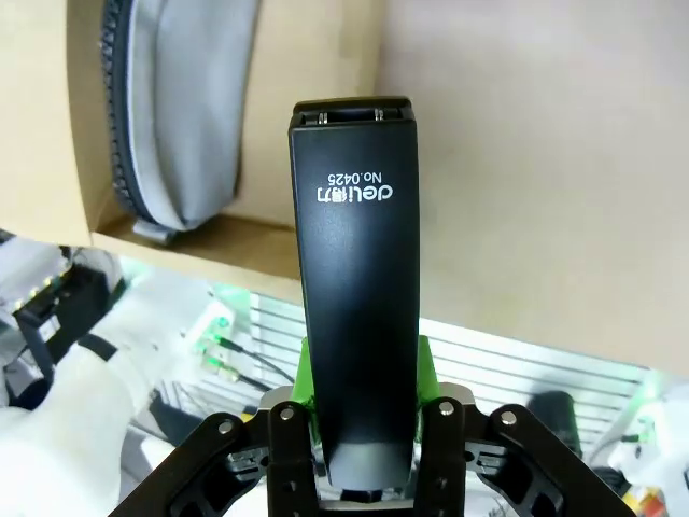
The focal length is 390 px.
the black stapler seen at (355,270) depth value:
88 millimeters
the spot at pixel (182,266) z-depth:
242 millimeters
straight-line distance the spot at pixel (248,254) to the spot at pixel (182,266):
45 millimeters
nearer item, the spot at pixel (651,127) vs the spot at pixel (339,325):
the spot at pixel (339,325)
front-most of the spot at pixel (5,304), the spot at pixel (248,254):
the spot at pixel (248,254)
